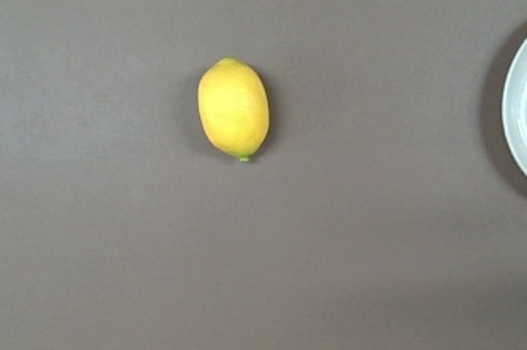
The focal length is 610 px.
The lemon is roughly 6 cm across.
At full length, the lemon measures close to 9 cm.
